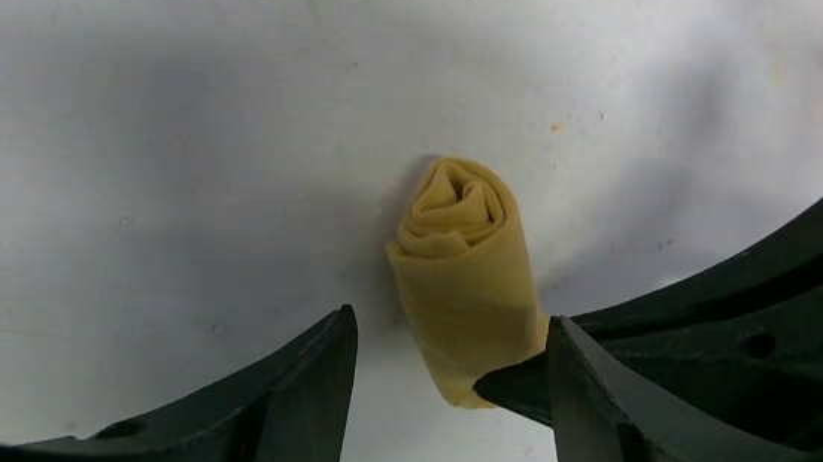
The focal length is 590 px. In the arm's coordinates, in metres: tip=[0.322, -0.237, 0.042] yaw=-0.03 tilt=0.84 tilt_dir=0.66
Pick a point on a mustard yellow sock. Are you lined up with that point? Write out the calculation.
Mustard yellow sock: at (458, 260)
Spot straight below the gripper: (419, 306)
Gap right in the picture ≈ 0.000 m
Gap up in the picture ≈ 0.019 m
Picture right, in the arm's axes = (cos(yaw), sin(yaw)) = (cos(-0.03), sin(-0.03)) = (1.000, -0.030)
Picture up, in the arm's axes = (-sin(yaw), cos(yaw)) = (0.030, 1.000)
Move = gap right * picture right + gap up * picture up = 0.000 * (1.000, -0.030) + 0.019 * (0.030, 1.000) = (0.001, 0.019) m
Target = tip + move = (0.322, -0.237) + (0.001, 0.019) = (0.323, -0.218) m
Length of the move = sqrt(0.001^2 + 0.019^2) = 0.019 m
Lined up (within 0.02 m)? 0.019 < 0.02, so yes
